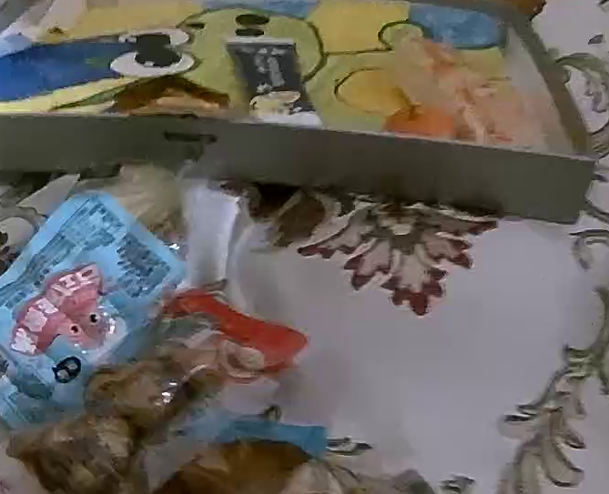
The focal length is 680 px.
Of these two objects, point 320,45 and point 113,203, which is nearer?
point 113,203

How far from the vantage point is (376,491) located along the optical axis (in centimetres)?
22.2

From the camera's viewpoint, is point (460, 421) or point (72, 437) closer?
point (72, 437)

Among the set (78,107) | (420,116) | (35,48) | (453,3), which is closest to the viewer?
(420,116)

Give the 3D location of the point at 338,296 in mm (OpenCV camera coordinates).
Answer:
(14, 20, 277)

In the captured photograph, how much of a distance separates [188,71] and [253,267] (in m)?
0.178

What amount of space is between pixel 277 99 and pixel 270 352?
163mm

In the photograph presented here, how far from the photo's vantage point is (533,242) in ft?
0.956

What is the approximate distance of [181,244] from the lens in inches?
10.90

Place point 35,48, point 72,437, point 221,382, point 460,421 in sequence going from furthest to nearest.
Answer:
point 35,48 → point 460,421 → point 221,382 → point 72,437

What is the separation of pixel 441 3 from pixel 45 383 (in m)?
0.405

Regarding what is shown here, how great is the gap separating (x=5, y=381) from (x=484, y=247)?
0.201m

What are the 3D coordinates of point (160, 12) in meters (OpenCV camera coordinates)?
(-0.104, -0.183, 0.494)

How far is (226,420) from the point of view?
0.738 feet

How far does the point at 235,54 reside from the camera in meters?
0.434

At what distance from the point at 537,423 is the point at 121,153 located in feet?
0.703

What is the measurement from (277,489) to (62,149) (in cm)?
19.0

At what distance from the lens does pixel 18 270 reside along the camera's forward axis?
250 mm

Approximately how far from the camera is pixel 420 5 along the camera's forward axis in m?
0.495

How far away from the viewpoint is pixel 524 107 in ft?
1.311

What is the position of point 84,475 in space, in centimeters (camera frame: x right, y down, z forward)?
(-6.8, 6.9, 19.3)

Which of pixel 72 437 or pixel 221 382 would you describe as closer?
pixel 72 437

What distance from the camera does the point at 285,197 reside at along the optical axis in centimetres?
31.7
